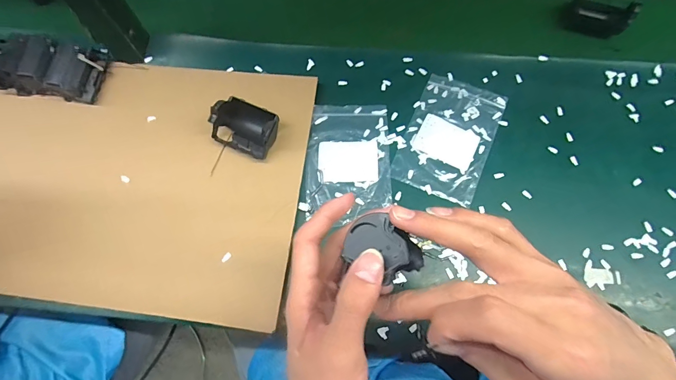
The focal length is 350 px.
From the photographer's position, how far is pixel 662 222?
384mm

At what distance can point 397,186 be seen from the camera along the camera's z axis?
410 millimetres

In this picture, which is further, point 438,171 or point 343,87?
point 343,87

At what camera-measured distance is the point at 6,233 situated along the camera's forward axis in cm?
41.9

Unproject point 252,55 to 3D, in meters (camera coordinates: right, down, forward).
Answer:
(-0.114, -0.180, 0.472)

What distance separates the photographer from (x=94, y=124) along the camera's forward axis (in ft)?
1.48

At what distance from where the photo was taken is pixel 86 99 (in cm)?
44.4

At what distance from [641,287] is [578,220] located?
8.7cm

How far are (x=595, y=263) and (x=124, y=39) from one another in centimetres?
59.9

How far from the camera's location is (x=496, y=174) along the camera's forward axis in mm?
412

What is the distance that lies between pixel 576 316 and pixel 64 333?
608 mm

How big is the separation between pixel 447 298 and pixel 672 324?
13.14 inches

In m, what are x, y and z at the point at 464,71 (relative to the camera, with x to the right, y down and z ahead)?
(0.162, -0.151, 0.451)

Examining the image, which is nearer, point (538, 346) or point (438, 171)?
point (538, 346)

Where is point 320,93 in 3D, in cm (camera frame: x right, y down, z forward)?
(-2.2, -12.3, 45.2)

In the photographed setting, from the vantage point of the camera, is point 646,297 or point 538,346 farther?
point 646,297

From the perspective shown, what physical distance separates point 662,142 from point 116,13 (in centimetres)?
65.8

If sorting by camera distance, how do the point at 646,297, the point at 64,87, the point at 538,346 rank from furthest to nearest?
the point at 64,87
the point at 646,297
the point at 538,346

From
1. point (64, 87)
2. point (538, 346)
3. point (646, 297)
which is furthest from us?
point (64, 87)

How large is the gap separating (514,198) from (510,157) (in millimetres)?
49

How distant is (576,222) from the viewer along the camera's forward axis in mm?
392

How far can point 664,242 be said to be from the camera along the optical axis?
0.38 metres

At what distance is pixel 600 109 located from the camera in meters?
0.43
